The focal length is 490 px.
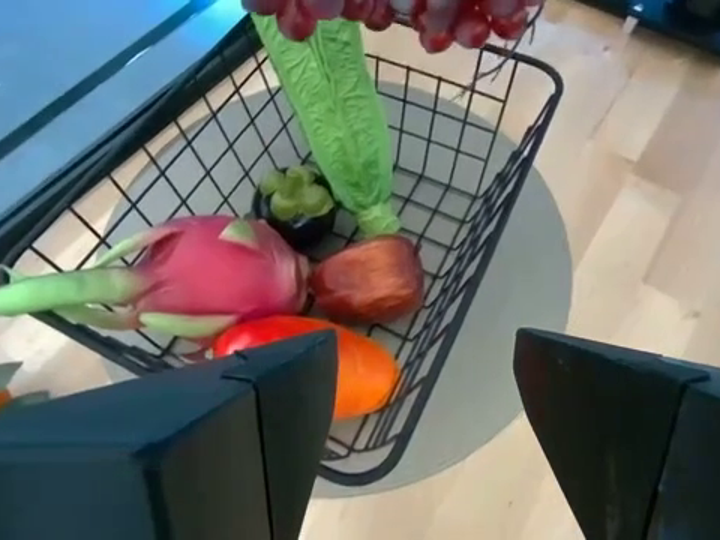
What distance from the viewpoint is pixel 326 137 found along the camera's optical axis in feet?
1.05

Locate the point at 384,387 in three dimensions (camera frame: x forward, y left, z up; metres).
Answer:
(0.270, -0.014, -0.066)

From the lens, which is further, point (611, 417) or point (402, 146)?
point (402, 146)

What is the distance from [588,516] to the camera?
81 millimetres

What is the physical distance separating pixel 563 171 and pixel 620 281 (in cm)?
11.6

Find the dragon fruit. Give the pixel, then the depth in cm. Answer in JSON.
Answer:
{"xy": [197, 270], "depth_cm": 25.3}

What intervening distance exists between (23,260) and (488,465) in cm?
38.6

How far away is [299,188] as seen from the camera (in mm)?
320

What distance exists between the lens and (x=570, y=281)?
1.215 feet

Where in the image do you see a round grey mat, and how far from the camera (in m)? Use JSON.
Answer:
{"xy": [557, 257], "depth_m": 0.381}

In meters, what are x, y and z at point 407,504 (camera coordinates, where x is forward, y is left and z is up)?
(0.292, -0.029, -0.143)

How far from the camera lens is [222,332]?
0.25 metres

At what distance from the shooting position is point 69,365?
1.154ft

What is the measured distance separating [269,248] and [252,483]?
0.22m

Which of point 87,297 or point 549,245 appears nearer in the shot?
point 87,297

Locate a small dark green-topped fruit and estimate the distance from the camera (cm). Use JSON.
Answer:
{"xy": [296, 204], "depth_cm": 31.7}

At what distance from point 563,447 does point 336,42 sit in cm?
28.4

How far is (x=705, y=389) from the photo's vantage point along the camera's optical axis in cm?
5.8

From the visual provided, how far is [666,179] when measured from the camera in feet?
1.38

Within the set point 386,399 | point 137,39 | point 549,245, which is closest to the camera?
point 386,399
